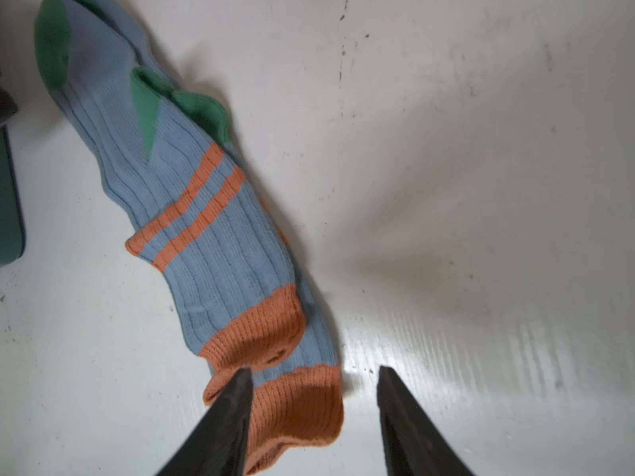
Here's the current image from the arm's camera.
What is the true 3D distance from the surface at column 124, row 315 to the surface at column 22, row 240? Roughly 15.8 centimeters in a straight line.
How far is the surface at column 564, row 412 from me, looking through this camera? Its depth is about 10.8 centimeters.
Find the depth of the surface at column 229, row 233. I'd estimate 15.2 centimeters.
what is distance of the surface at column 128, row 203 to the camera Its depth is about 18.8 centimeters.
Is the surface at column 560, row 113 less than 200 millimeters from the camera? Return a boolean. true
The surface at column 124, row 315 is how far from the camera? Somewhere near 20.9 centimeters.
